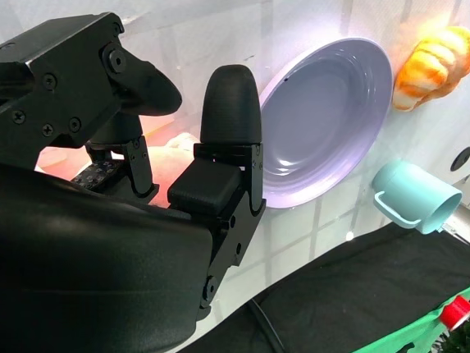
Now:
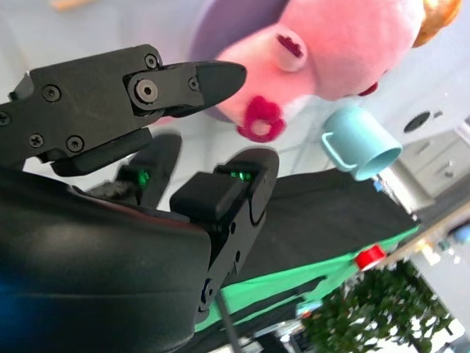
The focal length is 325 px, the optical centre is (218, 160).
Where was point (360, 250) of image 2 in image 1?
[443, 306]
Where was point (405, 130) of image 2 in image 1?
[452, 169]
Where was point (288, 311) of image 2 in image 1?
out of view
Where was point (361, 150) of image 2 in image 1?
[420, 204]
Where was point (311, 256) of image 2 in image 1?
[390, 322]
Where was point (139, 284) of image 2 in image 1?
on the gripper
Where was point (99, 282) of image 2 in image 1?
on the gripper
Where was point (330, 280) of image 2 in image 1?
[418, 346]
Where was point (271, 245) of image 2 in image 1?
[344, 317]
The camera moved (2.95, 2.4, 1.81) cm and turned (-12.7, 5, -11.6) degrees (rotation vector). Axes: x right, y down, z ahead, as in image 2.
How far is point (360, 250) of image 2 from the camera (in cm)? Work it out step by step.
Match in image 1: (443, 306)
Lens distortion: small
Corrected for the turn = (443, 306) rotated by (12.7, -5, 11.6) degrees = (366, 255)
Shift in x = 366 - 360 = 6 px, too small to triangulate
Depth: about 97.5 cm
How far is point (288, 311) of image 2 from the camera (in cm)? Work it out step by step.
Match in image 1: out of view, so can't triangulate
Depth: about 130.7 cm
